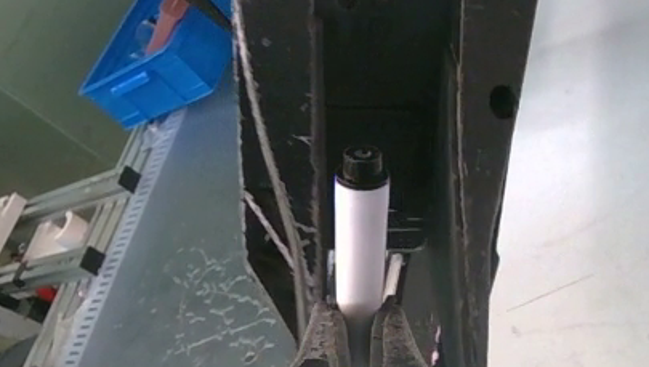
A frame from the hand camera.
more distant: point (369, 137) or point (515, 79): point (369, 137)
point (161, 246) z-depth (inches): 31.4
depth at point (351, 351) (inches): 4.3
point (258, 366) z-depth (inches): 22.9
